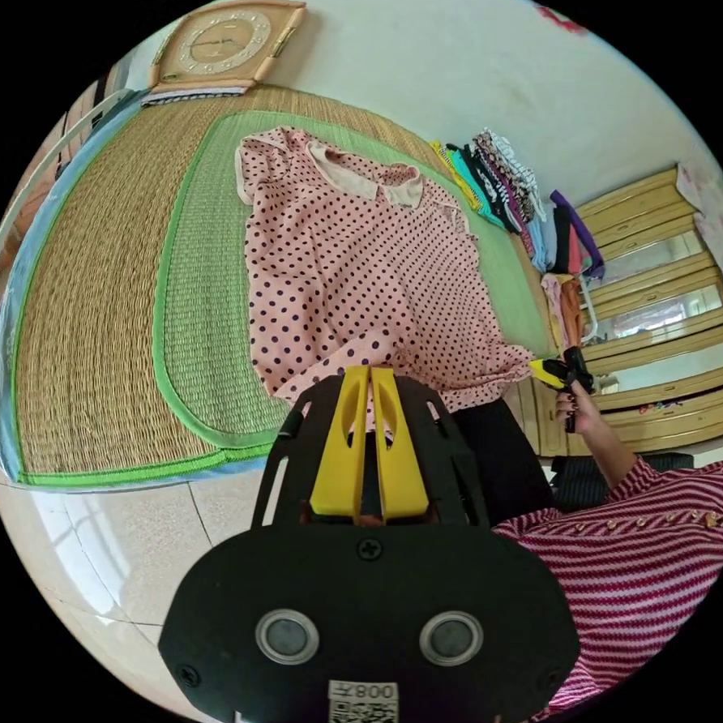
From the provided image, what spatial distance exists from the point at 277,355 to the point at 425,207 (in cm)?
55.4

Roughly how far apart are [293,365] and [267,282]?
0.371ft

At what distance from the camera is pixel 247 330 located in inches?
10.45

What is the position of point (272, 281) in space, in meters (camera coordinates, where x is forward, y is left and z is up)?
(0.271, 0.114, 0.103)

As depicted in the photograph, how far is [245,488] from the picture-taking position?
2.266ft

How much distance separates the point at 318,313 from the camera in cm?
29.7

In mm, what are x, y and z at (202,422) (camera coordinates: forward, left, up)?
(210, 177, -64)

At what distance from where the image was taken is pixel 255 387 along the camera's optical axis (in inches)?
9.93

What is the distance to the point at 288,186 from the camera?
1.094 feet

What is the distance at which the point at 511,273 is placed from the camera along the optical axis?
2.629ft

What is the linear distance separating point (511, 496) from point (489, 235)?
937mm

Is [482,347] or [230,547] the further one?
[482,347]

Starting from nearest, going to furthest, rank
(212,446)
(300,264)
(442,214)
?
1. (212,446)
2. (300,264)
3. (442,214)

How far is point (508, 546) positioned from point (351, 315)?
325 mm

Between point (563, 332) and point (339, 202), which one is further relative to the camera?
point (563, 332)

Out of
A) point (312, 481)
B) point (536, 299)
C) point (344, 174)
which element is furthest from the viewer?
point (536, 299)

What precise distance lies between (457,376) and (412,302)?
6.63 inches

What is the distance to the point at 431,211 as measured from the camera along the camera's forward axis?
529 mm

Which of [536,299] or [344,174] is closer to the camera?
[344,174]

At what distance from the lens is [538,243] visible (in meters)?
1.01

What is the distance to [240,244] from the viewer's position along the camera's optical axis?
0.28 metres

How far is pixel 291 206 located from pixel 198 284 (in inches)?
7.66

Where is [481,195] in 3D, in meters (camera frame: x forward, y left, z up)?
(0.710, -0.473, 0.687)
